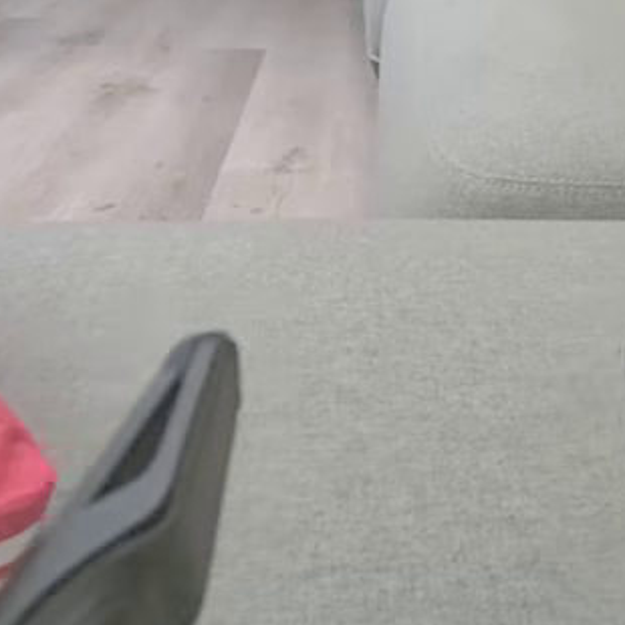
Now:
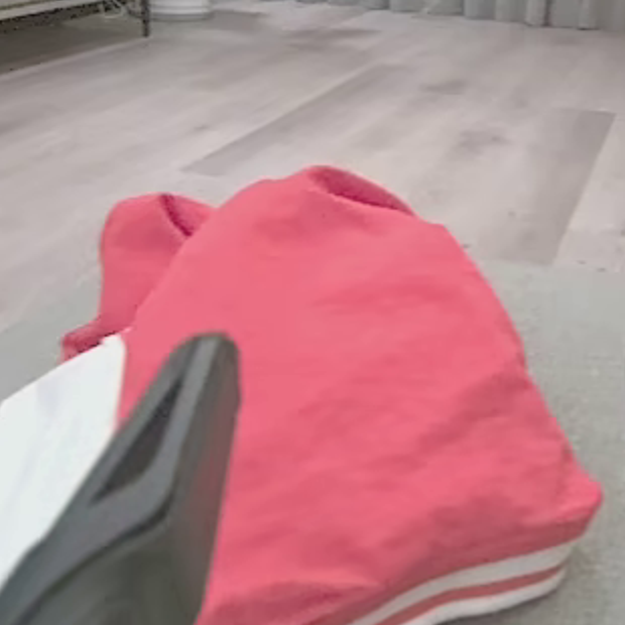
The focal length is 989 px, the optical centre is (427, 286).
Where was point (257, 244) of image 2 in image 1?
out of view
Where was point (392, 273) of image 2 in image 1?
out of view
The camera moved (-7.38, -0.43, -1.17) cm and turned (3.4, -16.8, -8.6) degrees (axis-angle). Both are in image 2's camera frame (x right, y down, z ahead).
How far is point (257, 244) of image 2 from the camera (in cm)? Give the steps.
In image 1: out of view, so can't triangulate
Estimated depth ≈ 31.9 cm
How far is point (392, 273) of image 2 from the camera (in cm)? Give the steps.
In image 1: out of view, so can't triangulate
Estimated depth ≈ 30.8 cm
